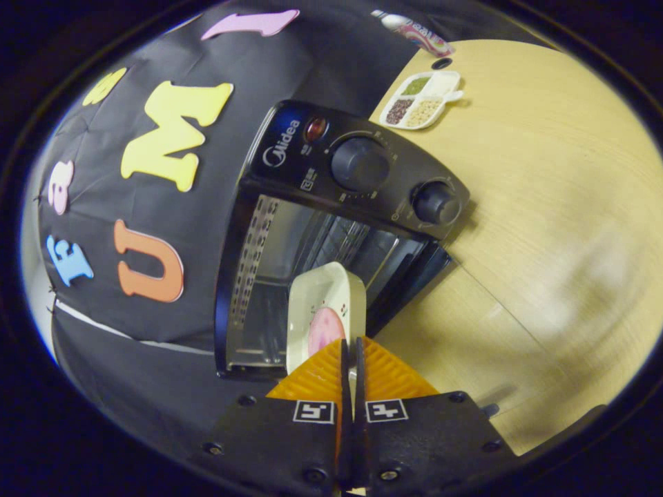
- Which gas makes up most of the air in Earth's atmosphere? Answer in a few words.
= Nitrogen gas
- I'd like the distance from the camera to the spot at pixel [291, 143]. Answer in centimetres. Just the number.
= 10.8
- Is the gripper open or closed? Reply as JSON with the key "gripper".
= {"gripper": "closed"}
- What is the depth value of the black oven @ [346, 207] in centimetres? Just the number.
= 14.4
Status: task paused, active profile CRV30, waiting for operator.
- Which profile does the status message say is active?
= Profile CRV30
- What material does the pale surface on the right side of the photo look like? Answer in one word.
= Wood
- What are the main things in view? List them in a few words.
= Toaster oven, white dish with something pink, colourful letters, divided tray, gripper
